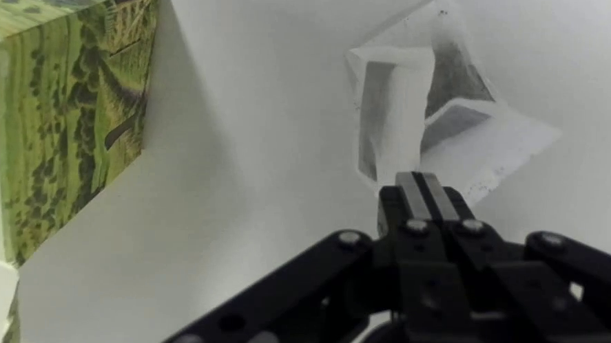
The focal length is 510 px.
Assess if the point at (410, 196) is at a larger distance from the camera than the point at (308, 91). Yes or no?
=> No.
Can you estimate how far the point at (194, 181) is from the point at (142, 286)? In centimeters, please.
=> Just about 13cm.
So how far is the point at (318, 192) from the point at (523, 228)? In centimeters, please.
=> That's roughly 13cm.
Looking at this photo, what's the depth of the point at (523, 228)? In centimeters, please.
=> Roughly 32cm.
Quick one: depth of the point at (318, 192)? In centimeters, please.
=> 34cm from the camera.
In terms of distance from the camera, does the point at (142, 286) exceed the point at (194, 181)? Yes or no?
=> Yes.
